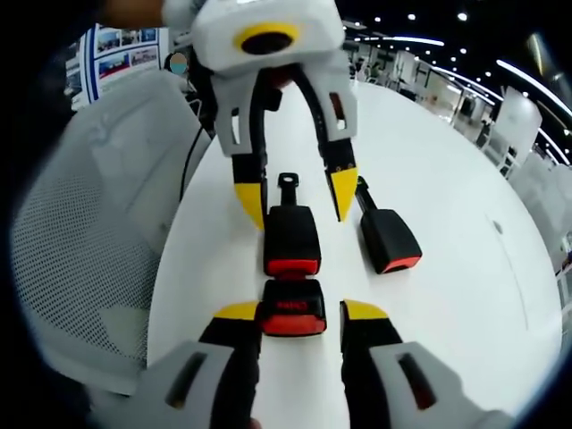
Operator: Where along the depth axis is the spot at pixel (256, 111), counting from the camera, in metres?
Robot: 0.113 metres
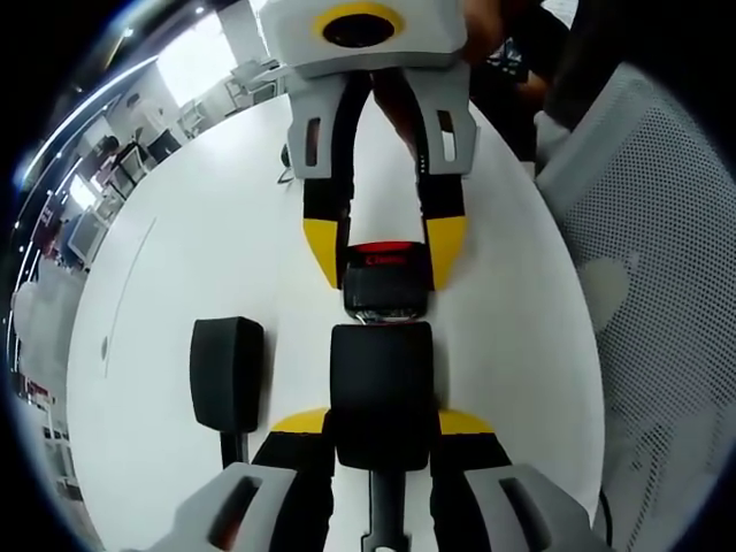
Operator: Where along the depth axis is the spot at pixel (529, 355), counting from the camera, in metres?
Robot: 0.126 metres
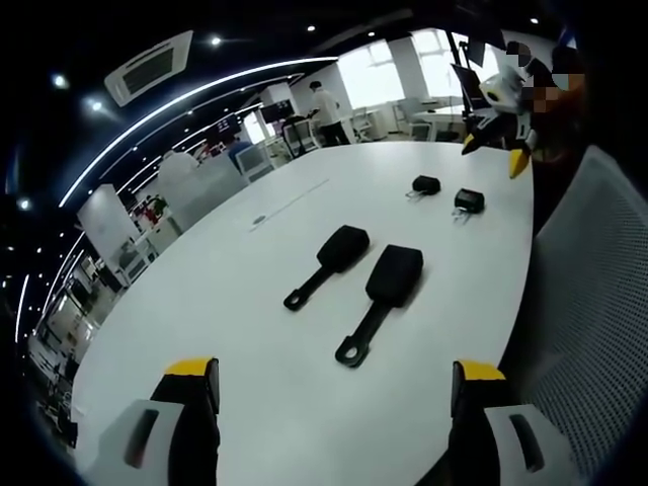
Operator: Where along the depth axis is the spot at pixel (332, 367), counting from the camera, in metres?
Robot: 0.203 metres
